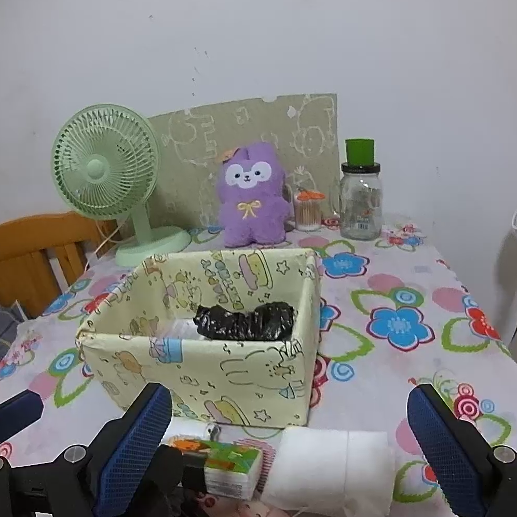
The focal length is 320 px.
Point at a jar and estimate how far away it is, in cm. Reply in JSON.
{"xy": [359, 191], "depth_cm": 52.9}
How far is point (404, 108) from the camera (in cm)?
55.7
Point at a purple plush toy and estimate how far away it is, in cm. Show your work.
Location: (255, 209)
Opposite edges: (219, 197), (282, 191)
Size in the image = √((282 − 219)² + (197 − 191)²) = 63 px
Real size ≈ 12.1 cm
Distance from the camera = focal length × real size ÷ size in the image = 320 × 12.1 ÷ 63 = 61.5 cm
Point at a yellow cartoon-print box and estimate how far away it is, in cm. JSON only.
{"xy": [117, 350], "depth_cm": 21.8}
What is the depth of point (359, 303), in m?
0.401
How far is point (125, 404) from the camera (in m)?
0.266
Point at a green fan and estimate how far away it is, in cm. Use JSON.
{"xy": [105, 151], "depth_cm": 41.6}
